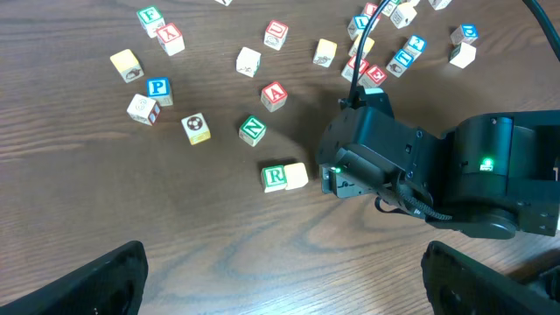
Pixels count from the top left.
If the pale yellow-faced cube near [325, 52] and the blue-numbered wooden cube near [158, 86] traded places in a tray, with the blue-numbered wooden cube near [158, 86] moving to where the pale yellow-faced cube near [325, 52] is, which way in the image would the blue-numbered wooden cube near [158, 86] move, right or left?
Answer:
right
With x increasing to the right across the image, is the x-coordinate of the blue-numbered wooden cube near [158, 86] greater than that of the pale yellow-faced cube near [325, 52]?
Answer:
no
